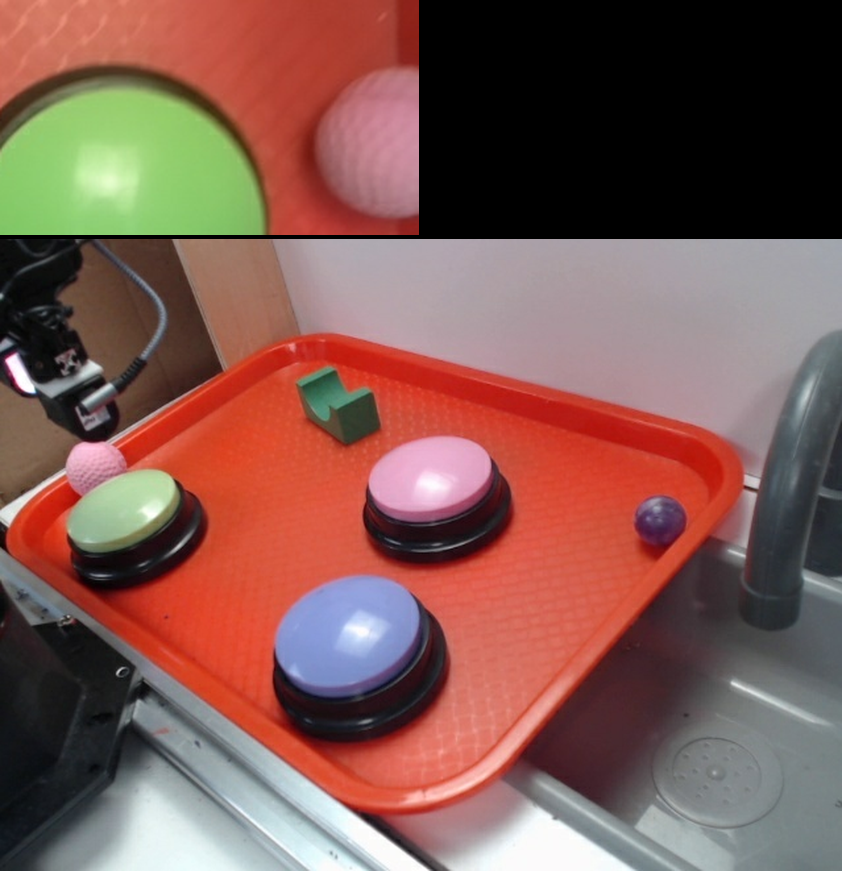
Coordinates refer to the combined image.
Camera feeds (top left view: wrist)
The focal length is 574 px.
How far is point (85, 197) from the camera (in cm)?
13.6
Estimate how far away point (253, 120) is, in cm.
17.9
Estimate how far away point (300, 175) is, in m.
0.18
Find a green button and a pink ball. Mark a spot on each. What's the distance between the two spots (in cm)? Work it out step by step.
Green button: at (115, 227), depth ≈ 13.6 cm
Pink ball: at (397, 140), depth ≈ 14.3 cm
Offset across the image ≈ 7.4 cm
Depth offset = 14.3 - 13.6 = 0.7 cm
Total distance = sqrt(offset across the image^2 + depth offset^2) = sqrt(7.4^2 + 0.7^2) = 7.4 cm
